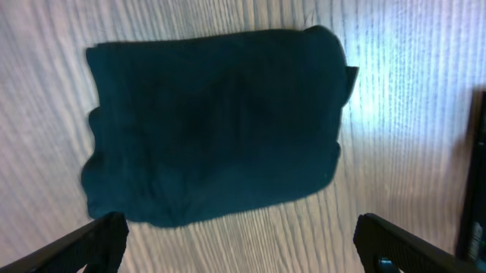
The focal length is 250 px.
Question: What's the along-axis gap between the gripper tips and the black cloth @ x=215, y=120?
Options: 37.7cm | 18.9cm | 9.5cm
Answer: 9.5cm

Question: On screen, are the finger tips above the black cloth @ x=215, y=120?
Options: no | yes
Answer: no

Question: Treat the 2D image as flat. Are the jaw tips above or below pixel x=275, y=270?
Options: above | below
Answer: above

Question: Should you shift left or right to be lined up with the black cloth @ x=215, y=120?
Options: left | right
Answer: left

